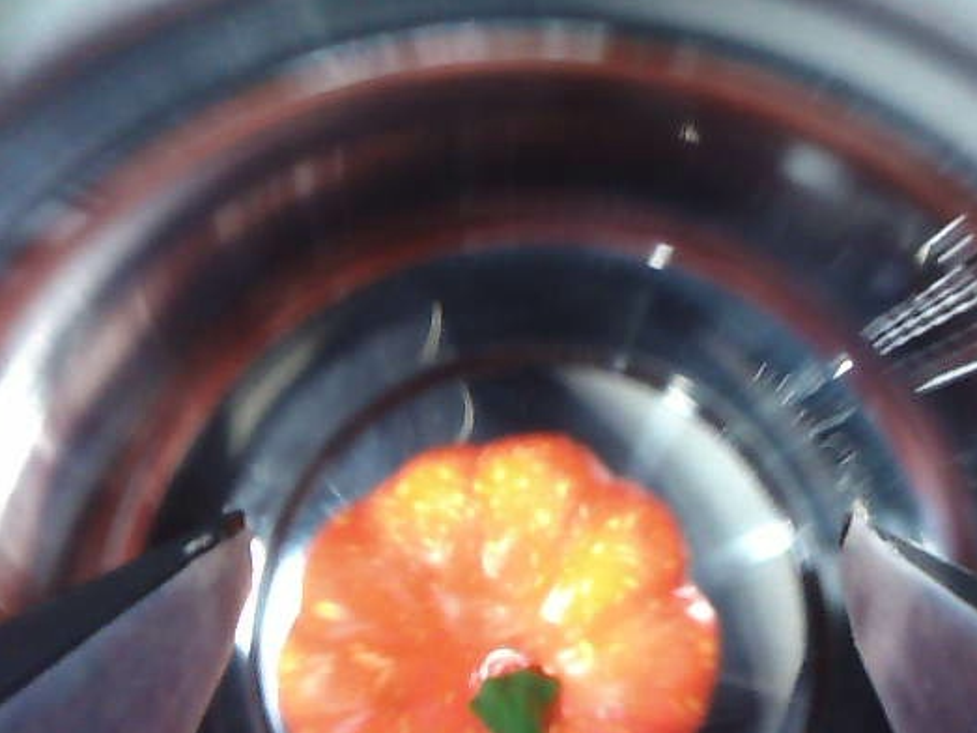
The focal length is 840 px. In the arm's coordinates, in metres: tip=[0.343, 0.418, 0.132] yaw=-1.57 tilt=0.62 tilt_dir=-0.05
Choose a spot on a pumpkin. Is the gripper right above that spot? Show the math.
Pumpkin: pixel (499, 629)
Where the gripper would land: (546, 536)
Error right in the picture: about -0.008 m
Error up in the picture: about -0.014 m
Picture right, in the arm's axes = (cos(yaw), sin(yaw)) = (cos(-1.57), sin(-1.57)) = (0.001, -1.000)
Picture up, in the arm's axes = (-sin(yaw), cos(yaw)) = (1.000, 0.001)
Move = error right * picture right + error up * picture up = -0.008 * (0.001, -1.000) + (-0.014) * (1.000, 0.001) = (-0.014, 0.008) m
New position = tip + move = (0.343, 0.418) + (-0.014, 0.008) = (0.329, 0.426) m
Length of the move = sqrt((-0.014)^2 + 0.008^2) = 0.016 m
Lined up (within 0.02 m)? 0.016 < 0.02, so yes
